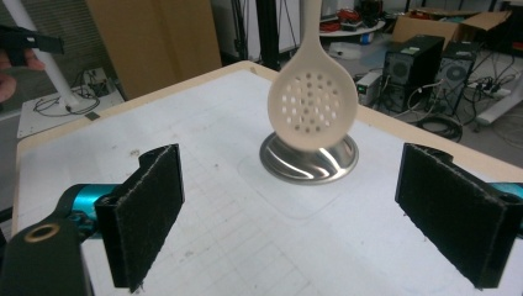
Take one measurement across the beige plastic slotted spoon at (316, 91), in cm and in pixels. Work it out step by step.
True span ~ 10.9 cm
Endpoints: (269, 91), (355, 91)
Span in pixels = 355 - 269 = 86 px
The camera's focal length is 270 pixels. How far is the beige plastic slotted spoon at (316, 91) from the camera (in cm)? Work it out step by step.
Depth = focal length * true span / span in pixels = 270 * 10.9 / 86 = 34.2 cm
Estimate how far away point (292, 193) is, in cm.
34.5
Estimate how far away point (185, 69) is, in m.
1.961
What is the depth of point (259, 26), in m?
1.416
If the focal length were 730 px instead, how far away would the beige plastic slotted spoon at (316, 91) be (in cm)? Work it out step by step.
Depth = focal length * true span / span in pixels = 730 * 10.9 / 86 = 92.5 cm
